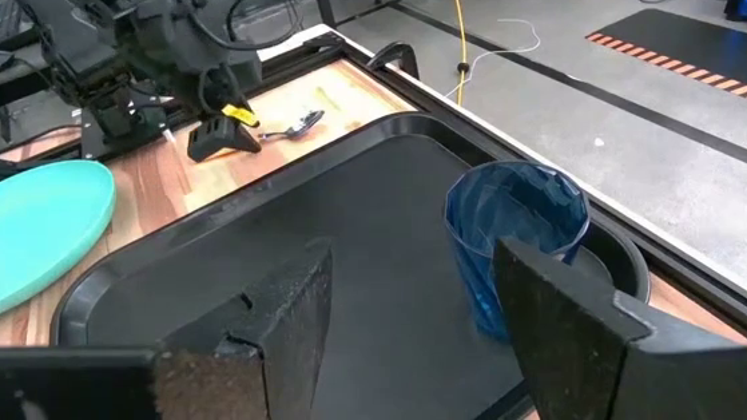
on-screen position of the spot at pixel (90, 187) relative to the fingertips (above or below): above
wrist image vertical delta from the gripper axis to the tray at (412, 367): down by 19.0 centimeters
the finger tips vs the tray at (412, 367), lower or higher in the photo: higher
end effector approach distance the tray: 15.9 centimeters
